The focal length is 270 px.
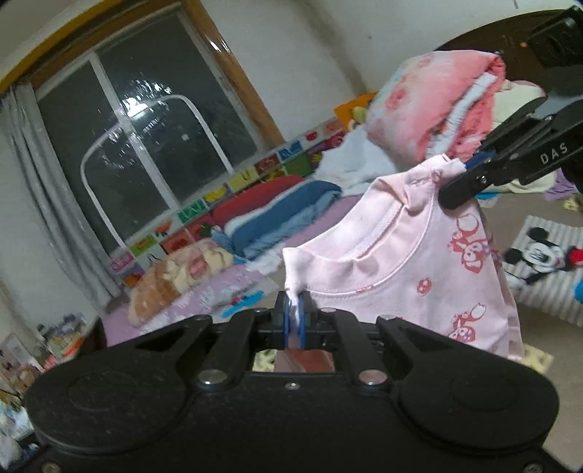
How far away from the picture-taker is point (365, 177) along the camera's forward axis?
125.4 cm

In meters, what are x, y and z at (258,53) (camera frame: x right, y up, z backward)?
(-0.230, 1.179, -1.484)

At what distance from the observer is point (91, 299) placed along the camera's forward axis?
1.194 meters

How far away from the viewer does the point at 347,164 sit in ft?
4.533

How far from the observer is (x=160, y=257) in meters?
1.425

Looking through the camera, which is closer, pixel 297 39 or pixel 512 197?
pixel 512 197

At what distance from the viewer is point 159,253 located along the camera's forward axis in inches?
55.96

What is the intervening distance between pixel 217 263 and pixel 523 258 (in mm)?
1127

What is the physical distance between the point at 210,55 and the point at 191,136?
58.8 centimetres

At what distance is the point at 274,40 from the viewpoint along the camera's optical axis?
4.940ft

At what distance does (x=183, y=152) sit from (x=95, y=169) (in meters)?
0.566

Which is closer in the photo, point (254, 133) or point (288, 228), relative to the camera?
point (288, 228)

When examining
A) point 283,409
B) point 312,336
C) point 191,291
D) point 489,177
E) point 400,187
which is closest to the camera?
point 283,409

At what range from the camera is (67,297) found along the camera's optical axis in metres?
1.232

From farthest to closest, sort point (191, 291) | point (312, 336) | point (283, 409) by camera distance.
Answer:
point (191, 291)
point (312, 336)
point (283, 409)

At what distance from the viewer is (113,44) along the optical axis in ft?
3.786

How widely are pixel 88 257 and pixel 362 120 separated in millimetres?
1886

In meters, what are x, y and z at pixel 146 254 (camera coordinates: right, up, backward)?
(-0.842, -0.119, -1.392)

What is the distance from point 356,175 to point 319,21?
1.316 metres

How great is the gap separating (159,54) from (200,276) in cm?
142.4

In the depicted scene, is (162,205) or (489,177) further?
(162,205)

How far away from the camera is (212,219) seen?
4.923ft

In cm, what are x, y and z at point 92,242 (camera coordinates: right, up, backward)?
(-115.2, -5.4, -123.8)
